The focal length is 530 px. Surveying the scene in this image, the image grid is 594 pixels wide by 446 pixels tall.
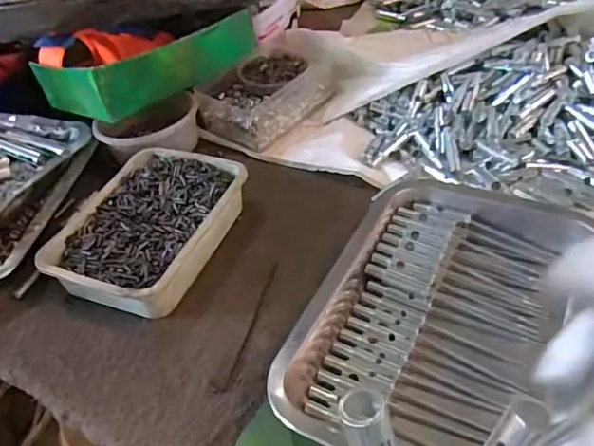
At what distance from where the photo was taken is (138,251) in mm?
443

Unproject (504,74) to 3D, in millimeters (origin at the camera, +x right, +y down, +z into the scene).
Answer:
(216, -155, 549)

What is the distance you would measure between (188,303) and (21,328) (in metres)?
0.135

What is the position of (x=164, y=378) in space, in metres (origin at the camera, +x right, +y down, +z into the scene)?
(-0.098, 0.115, 0.389)

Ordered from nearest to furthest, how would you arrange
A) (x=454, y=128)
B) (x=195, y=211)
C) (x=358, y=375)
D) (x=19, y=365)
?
(x=358, y=375), (x=19, y=365), (x=195, y=211), (x=454, y=128)

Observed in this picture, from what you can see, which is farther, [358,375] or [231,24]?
[231,24]

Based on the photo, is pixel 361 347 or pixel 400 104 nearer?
pixel 361 347

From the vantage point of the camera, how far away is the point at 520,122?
524 mm

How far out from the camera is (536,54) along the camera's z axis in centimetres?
54.9

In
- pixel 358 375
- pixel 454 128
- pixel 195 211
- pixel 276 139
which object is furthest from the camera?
pixel 276 139

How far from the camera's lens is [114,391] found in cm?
38.5

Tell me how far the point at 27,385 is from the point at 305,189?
297 mm

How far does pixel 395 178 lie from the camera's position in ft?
1.716

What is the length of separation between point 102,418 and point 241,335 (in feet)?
0.377

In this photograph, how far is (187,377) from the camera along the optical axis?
0.388m

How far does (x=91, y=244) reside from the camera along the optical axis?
1.490 ft

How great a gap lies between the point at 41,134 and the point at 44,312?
23.4 centimetres

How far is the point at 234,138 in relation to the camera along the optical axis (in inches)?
23.65

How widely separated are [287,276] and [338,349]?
99mm

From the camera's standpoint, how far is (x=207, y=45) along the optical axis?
0.597 metres

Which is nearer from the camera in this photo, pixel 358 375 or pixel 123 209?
pixel 358 375

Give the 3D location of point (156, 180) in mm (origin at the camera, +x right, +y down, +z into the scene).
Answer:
(-136, -41, 507)

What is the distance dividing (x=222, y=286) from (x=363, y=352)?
0.147 meters
